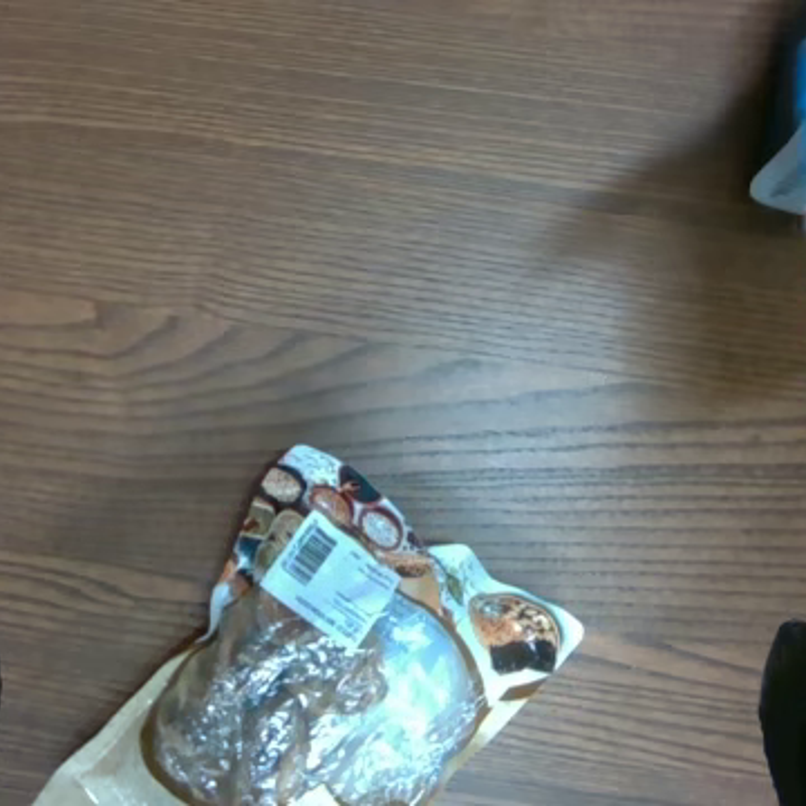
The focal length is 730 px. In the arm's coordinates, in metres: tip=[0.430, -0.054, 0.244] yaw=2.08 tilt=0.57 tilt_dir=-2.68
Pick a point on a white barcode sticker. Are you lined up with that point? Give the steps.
White barcode sticker: pixel (325, 580)
Spot straight below the gripper: (353, 539)
Gap right in the image ≈ -0.011 m
Gap up in the image ≈ -0.017 m
Image right, in the arm's axes = (cos(yaw), sin(yaw)) = (cos(2.08), sin(2.08)) = (-0.487, 0.873)
Image up, in the arm's axes = (-sin(yaw), cos(yaw)) = (-0.873, -0.487)
Move = gap right * image right + gap up * image up = -0.011 * (-0.487, 0.873) + (-0.017) * (-0.873, -0.487) = (0.020, -0.001) m
Goal = tip + move = (0.430, -0.054) + (0.020, -0.001) = (0.450, -0.055) m
Distance to move = sqrt(0.020^2 + (-0.001)^2) = 0.02002 m
Lined up (within 0.02 m)? 0.02002 >= 0.02, so no
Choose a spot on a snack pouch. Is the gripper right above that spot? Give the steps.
Snack pouch: pixel (370, 659)
Spot straight below the gripper: (353, 539)
Gap right in the image ≈ 0.009 m
Gap up in the image ≈ -0.048 m
Image right, in the arm's axes = (cos(yaw), sin(yaw)) = (cos(2.08), sin(2.08)) = (-0.487, 0.873)
Image up, in the arm's axes = (-sin(yaw), cos(yaw)) = (-0.873, -0.487)
Move = gap right * image right + gap up * image up = 0.009 * (-0.487, 0.873) + (-0.048) * (-0.873, -0.487) = (0.038, 0.031) m
Goal = tip + move = (0.430, -0.054) + (0.038, 0.031) = (0.468, -0.023) m
Distance to move = sqrt(0.038^2 + 0.031^2) = 0.049 m
Lined up (within 0.02 m)? 0.049 >= 0.02, so no
